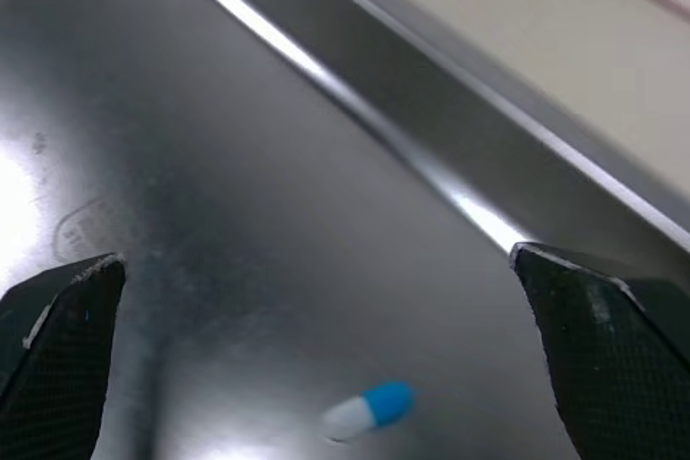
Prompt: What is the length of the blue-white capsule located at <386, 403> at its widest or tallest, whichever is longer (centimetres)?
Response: 2.1 cm

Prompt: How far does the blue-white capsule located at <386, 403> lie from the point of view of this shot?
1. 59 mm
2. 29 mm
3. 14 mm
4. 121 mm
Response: 4

